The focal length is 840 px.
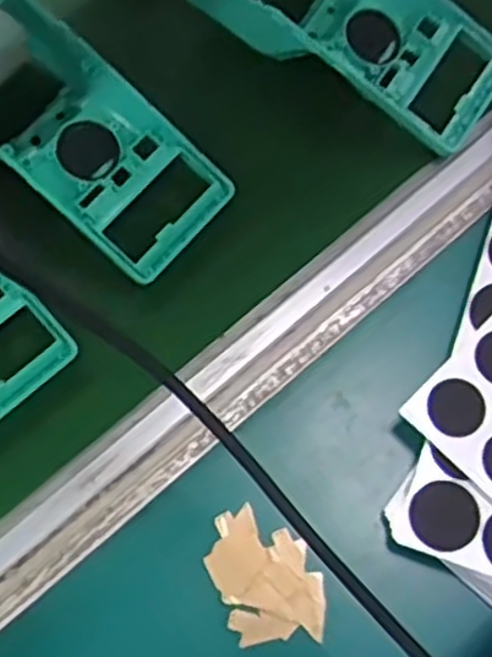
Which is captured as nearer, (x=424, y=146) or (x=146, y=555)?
(x=146, y=555)

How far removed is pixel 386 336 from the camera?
456mm

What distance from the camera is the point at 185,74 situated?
2.023 ft

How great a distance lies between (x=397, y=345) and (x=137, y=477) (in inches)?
6.11

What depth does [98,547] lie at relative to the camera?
1.397 feet

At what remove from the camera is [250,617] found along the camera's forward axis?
40.9 centimetres

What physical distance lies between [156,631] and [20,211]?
0.254 metres

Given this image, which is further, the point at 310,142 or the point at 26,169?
the point at 310,142

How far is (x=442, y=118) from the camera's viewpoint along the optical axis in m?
0.506

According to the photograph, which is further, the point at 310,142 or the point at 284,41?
the point at 310,142

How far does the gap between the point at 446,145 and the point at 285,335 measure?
14.8 centimetres

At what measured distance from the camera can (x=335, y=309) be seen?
472mm

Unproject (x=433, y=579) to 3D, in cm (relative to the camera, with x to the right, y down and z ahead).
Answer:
(9.5, 12.6, 41.4)

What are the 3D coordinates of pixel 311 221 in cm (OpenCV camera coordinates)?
(4.8, -7.8, 62.3)

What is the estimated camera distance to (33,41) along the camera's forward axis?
20.86 inches

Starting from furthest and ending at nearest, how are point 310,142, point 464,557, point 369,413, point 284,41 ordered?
1. point 310,142
2. point 284,41
3. point 369,413
4. point 464,557

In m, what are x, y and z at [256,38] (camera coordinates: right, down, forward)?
(0.007, -0.173, 0.518)

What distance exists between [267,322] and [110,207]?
0.358ft

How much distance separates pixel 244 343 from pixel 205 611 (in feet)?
0.473

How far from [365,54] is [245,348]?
199 mm

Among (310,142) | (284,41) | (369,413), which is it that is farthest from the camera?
(310,142)

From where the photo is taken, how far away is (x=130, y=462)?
0.442 meters

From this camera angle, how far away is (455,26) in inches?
20.43
